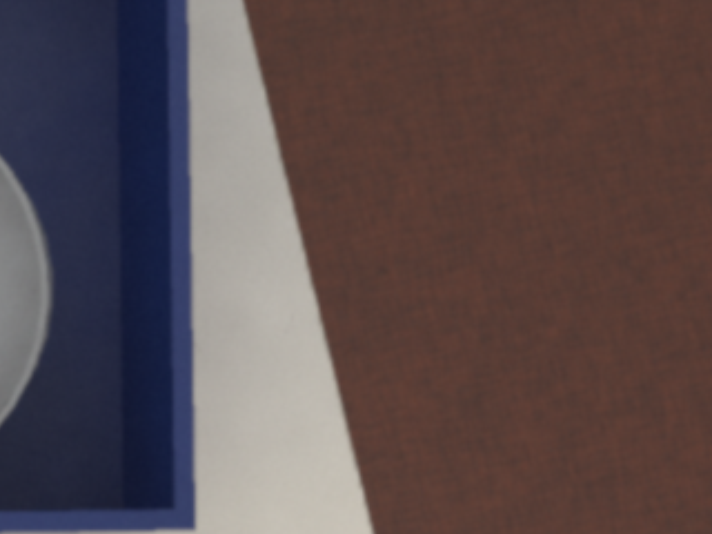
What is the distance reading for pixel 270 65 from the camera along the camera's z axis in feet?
7.429

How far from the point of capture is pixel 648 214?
2.340 m

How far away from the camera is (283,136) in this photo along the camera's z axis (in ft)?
7.418

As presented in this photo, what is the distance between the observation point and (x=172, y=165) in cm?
121.6

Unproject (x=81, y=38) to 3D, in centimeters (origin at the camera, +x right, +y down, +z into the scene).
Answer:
(-15.5, -12.9, 138.1)

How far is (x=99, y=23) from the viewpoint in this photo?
138.4 cm

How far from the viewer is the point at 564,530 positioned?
2.290 metres

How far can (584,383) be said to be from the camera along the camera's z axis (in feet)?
7.573

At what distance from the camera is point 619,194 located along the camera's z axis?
2.335 meters

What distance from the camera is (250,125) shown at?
140.3cm
